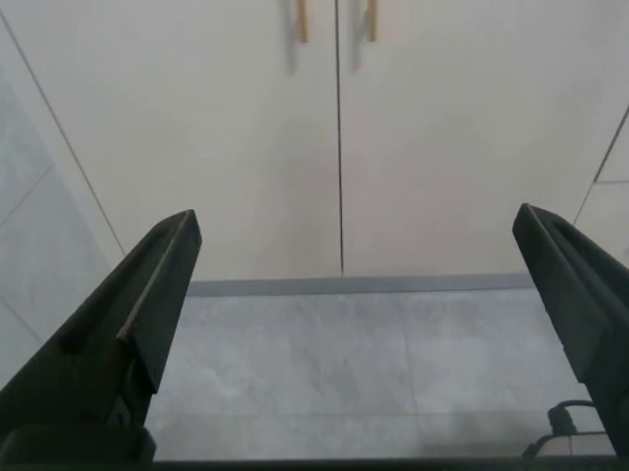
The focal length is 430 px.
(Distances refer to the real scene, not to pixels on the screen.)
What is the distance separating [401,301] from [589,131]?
45.2 centimetres

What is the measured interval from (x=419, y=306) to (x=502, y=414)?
247 mm

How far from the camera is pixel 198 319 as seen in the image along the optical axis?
0.86 m

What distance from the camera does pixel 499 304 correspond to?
33.62 inches

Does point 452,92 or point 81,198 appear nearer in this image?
point 452,92

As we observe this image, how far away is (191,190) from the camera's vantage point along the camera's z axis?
0.66 metres

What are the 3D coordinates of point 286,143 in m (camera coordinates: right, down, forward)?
(-0.040, -0.132, 0.606)

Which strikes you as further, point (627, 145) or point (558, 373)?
point (558, 373)

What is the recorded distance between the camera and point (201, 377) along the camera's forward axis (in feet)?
2.55

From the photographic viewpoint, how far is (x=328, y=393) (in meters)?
0.75

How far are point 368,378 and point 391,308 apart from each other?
0.522ft

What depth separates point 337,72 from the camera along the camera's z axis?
538 mm

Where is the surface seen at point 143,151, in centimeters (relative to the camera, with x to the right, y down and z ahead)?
(-24.5, -12.2, 61.4)

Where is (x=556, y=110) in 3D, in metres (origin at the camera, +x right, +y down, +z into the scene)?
(0.337, -0.174, 0.574)

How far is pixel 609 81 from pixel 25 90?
2.524ft

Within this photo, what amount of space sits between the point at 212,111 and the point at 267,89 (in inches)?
3.24

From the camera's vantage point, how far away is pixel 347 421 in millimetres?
712

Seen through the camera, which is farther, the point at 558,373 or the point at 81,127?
the point at 558,373

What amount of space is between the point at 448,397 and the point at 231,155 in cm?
55.1

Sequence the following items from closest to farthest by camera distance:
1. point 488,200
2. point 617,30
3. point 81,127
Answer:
point 617,30 < point 81,127 < point 488,200

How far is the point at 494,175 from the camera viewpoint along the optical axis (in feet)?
2.12

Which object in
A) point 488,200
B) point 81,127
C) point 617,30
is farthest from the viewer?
point 488,200

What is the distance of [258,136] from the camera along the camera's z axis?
60.0cm
